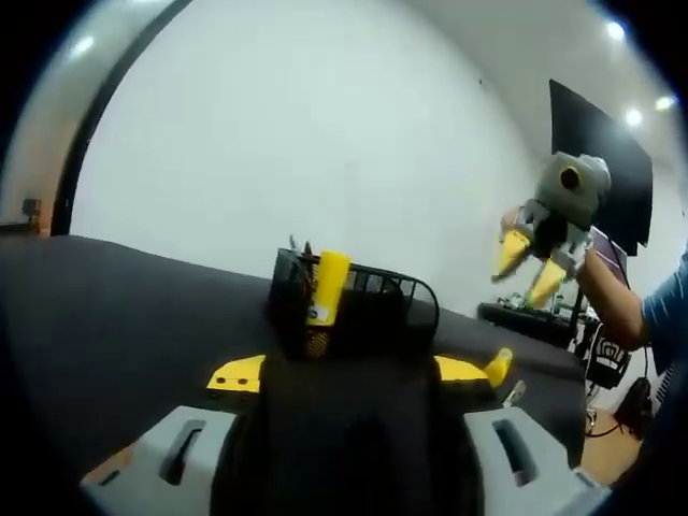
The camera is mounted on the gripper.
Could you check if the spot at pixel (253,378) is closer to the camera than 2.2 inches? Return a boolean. False
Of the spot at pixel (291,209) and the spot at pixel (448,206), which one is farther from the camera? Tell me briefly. It would be the spot at pixel (448,206).
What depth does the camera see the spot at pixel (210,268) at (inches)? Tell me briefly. I'd estimate 19.8 inches.
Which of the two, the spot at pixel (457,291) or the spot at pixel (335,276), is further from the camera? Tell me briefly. The spot at pixel (457,291) is further away.
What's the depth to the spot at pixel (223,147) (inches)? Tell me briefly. I'd estimate 18.8 inches.
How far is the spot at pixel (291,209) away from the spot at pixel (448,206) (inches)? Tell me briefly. About 27.7 inches apart.
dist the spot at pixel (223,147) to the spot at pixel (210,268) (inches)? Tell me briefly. About 12.3 inches apart.
